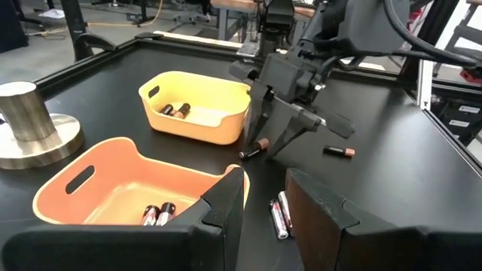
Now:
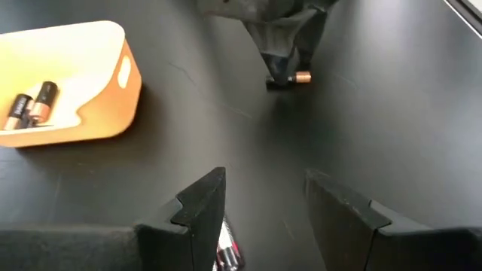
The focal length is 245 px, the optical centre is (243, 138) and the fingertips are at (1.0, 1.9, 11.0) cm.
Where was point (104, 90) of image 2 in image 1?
[240, 113]
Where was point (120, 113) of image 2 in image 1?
[236, 132]
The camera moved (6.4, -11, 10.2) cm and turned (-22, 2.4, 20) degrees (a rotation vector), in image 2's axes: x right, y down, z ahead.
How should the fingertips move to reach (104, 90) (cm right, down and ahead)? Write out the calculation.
In image 1: (240, 113)
Lens distortion: small
With the camera's turn undone = (240, 113) rotated by (22, -2.4, -20) degrees = (202, 16)
Shift in x = 202 - 104 = 98 px
Pixels from centre = 202 - 243 = -41 px
Depth = (focal length * move right - pixels from centre * move ahead) / shift = (245 * 6.4 - (-41) * 10.2) / 98 = (1568 - (-418.2)) / 98 = 1986.2 / 98 = 20.3 cm
Right of the camera: about -11.7 cm
Down from the camera: about -4.0 cm
From the fingertips = (right, down, depth) - fingertips = (-11.7, -4.0, 20.3) - (1.0, 1.9, 11.0) = (-12.7, -5.9, 9.3) cm
Between the fingers? no
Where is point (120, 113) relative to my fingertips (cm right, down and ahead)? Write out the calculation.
In image 1: (236, 132)
Lens distortion: small
With the camera's turn undone = (236, 132) rotated by (22, -2.4, -20) degrees = (206, 39)
Shift in x = 206 - 120 = 86 px
Pixels from centre = 206 - 243 = -37 px
Depth = (focal length * move right - pixels from centre * move ahead) / shift = (245 * 6.4 - (-37) * 10.2) / 86 = (1568 - (-377.4)) / 86 = 1945.4 / 86 = 22.6 cm
Right of the camera = (x - centre x) * depth / focal length = (120 - 243) * 22.6 / 245 = -11.3 cm
Down from the camera = (y - centre y) * depth / focal length = (113 - 138) * 22.6 / 245 = -2.3 cm
From the fingertips = (right, down, depth) - fingertips = (-11.3, -2.3, 22.6) - (1.0, 1.9, 11.0) = (-12.3, -4.2, 11.6) cm
Between the fingers? no
